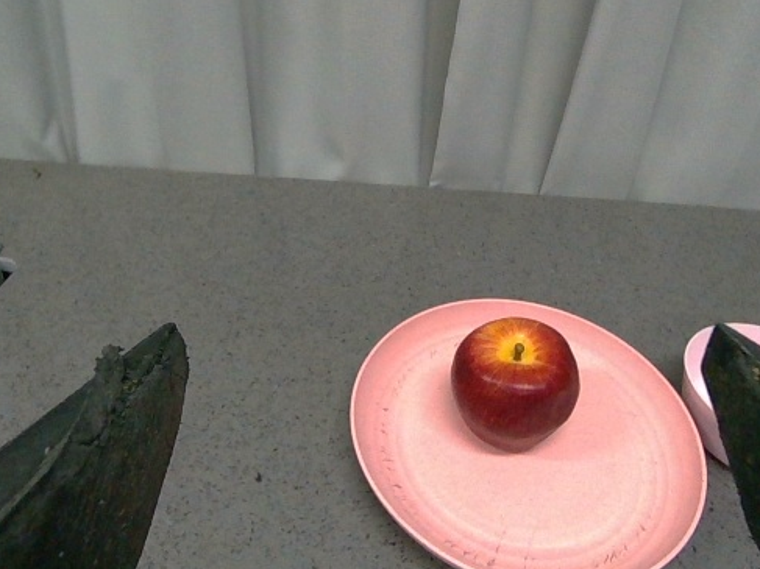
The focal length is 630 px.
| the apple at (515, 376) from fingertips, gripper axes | 7.0 cm right, 19.5 cm down and 20.0 cm forward |
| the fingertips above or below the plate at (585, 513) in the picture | above |
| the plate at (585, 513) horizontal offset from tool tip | 11.3 cm right |
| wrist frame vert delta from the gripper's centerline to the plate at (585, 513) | 26.8 cm down |
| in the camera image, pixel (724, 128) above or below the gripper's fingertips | above |
